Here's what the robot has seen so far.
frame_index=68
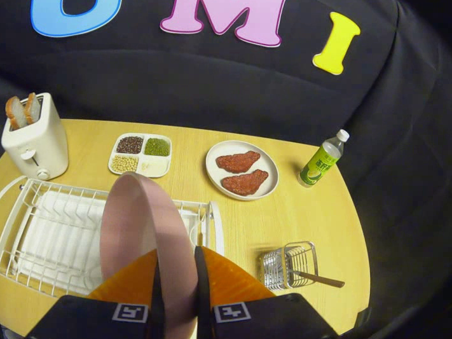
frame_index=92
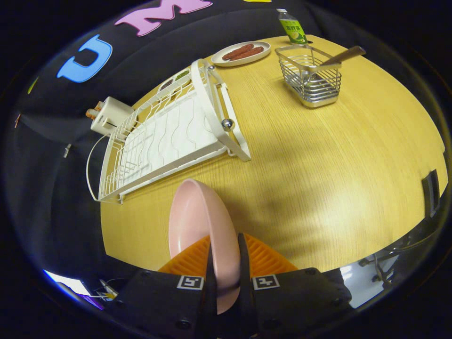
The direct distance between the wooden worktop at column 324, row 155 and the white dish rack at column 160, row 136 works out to 14.1in.
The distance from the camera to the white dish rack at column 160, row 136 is 14.2in.
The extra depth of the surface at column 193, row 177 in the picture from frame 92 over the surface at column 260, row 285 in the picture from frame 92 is 8.5in.
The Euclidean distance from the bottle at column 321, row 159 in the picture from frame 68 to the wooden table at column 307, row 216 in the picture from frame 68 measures 6.9in.
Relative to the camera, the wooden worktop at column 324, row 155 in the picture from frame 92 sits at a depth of 6.9in.
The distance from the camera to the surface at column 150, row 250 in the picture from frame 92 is 10.5in.
